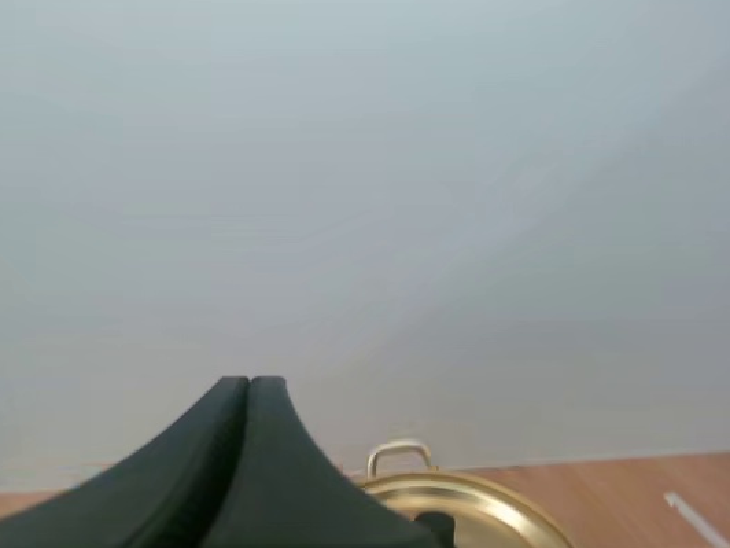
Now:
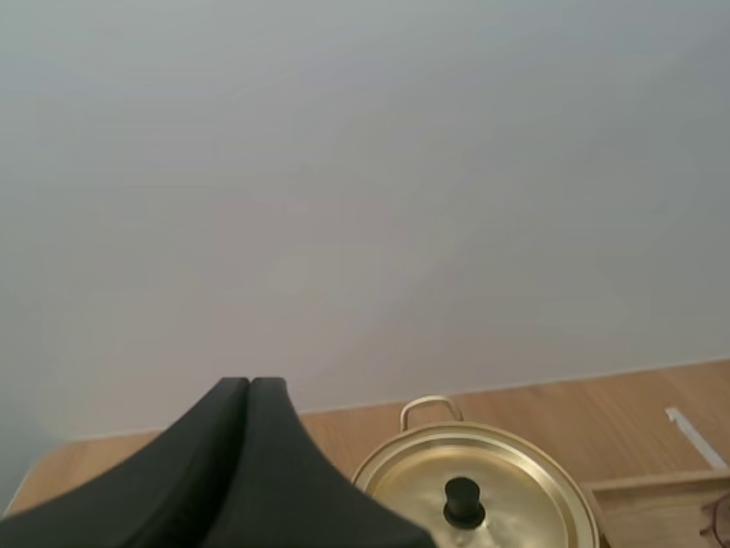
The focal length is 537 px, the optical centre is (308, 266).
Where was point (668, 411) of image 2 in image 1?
[668, 496]
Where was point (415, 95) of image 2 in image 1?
[399, 133]
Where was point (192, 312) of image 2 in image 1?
[155, 343]
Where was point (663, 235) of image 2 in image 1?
[644, 300]
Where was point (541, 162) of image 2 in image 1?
[520, 211]
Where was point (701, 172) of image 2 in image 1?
[676, 236]
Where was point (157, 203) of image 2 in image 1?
[136, 218]
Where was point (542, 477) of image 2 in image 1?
[529, 530]
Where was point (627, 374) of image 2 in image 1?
[618, 459]
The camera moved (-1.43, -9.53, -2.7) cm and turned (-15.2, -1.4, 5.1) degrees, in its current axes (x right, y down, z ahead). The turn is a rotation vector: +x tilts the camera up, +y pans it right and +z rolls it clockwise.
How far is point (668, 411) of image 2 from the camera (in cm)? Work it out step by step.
In image 1: (668, 496)
Lens distortion: small
With the camera's turn undone = (668, 496) rotated by (15.2, 1.4, -5.1) degrees = (675, 313)
Shift in y = 313 - 411 = -98 px
Pixels from centre = 313 - 266 = 47 px
Depth = (focal length * move down - pixels from centre * move ahead) / shift = (537 * (-9.53) - 47 * (-2.7)) / (-98) = (-5117.61 - (-126.9)) / (-98) = -4990.71 / (-98) = 50.9 cm
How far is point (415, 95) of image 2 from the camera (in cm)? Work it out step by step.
In image 1: (399, 133)
Lens distortion: small
With the camera's turn undone = (399, 133) rotated by (15.2, 1.4, -5.1) degrees = (403, -43)
Shift in y = -43 - 95 = -138 px
Pixels from centre = -43 - 266 = -309 px
Depth = (focal length * move down - pixels from centre * move ahead) / shift = (537 * (-9.53) - (-309) * (-2.7)) / (-138) = (-5117.61 - 834.3) / (-138) = -5951.91 / (-138) = 43.1 cm
